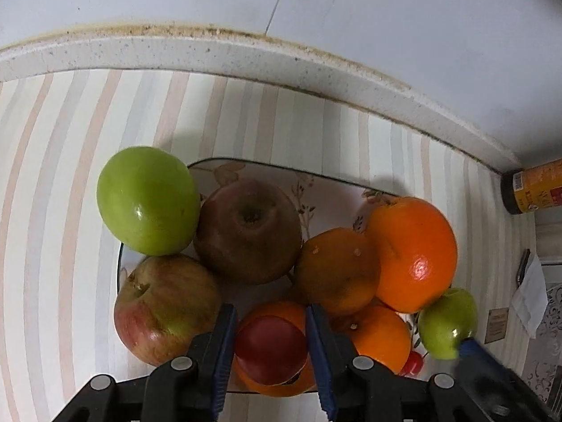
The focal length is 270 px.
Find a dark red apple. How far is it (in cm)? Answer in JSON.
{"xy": [250, 236], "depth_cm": 13.8}
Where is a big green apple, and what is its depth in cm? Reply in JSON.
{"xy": [147, 200], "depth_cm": 11.4}
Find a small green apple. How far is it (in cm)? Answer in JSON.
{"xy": [448, 320], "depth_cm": 16.6}
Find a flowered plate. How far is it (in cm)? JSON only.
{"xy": [330, 191], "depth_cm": 19.6}
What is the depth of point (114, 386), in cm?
6.1
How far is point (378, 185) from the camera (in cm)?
23.4
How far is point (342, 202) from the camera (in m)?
0.203
